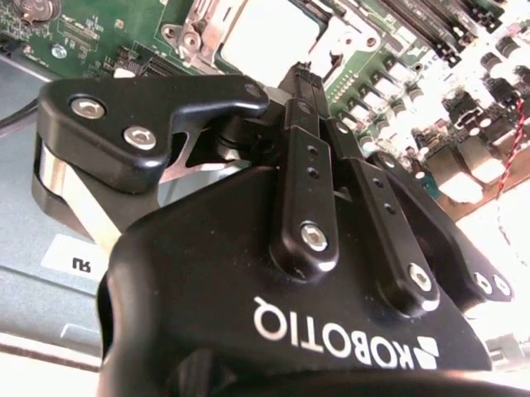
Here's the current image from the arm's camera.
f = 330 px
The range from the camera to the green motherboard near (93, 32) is 18 cm.
